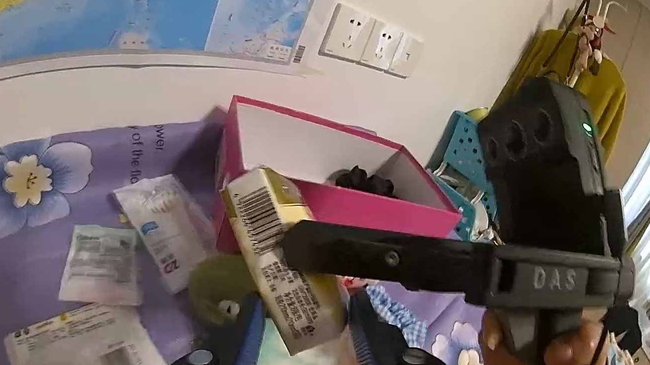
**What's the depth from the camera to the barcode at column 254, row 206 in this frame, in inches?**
The camera is 4.6 in from the barcode at column 254, row 206.

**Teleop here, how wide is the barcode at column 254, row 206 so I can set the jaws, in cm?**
Something like 1.3 cm.

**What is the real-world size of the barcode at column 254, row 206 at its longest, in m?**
Somewhere around 0.024 m.

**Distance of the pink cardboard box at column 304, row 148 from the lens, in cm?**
I'd say 43.6 cm.

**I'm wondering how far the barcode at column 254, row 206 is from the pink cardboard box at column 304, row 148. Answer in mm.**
Around 334 mm.

